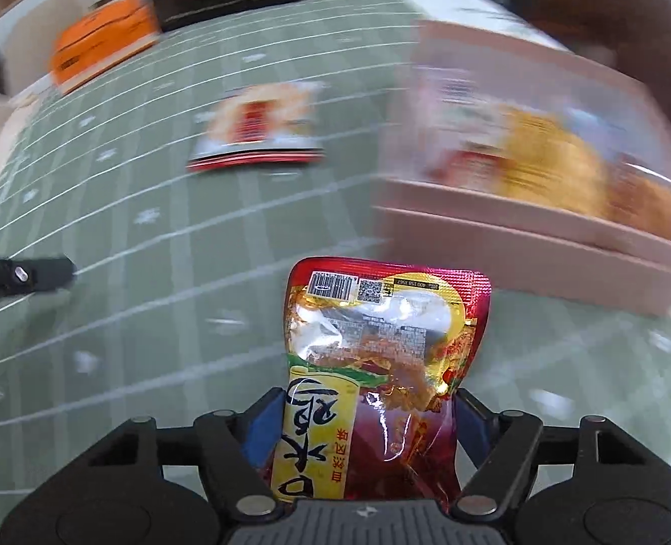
Q1. Please give distance of the pink box located at column 537, row 248 from the red snack packet located at column 387, row 369. No need to be exact.
A1. 0.10 metres

Q2. does the red snack packet located at column 387, row 369 sit closer to the lens than the pink box located at column 537, row 248 does
(Y/N)
A2. Y

Q3. Please report the distance between the lens and the surface at column 222, row 394. No need to be exact.
A3. 0.18 metres

Q4. what depth is the surface at column 407, row 457 at
No need to be exact.
A4. 0.11 metres

